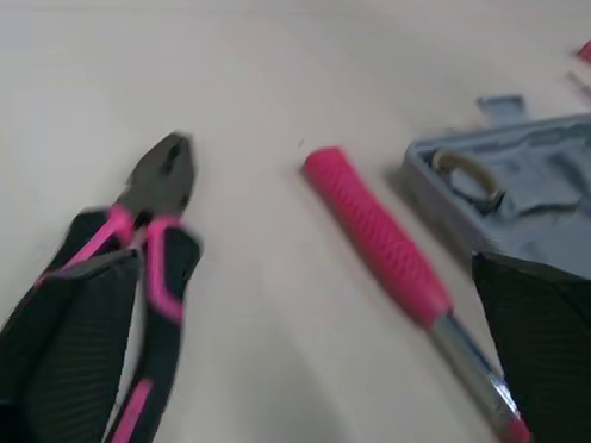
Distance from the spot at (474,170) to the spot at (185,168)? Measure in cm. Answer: Approximately 15.5 cm
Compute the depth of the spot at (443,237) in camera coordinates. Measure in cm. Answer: Approximately 22.2 cm
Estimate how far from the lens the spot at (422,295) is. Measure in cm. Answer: Approximately 18.5 cm
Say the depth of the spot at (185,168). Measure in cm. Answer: Approximately 19.4 cm
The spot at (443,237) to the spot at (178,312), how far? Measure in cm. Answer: Approximately 13.3 cm
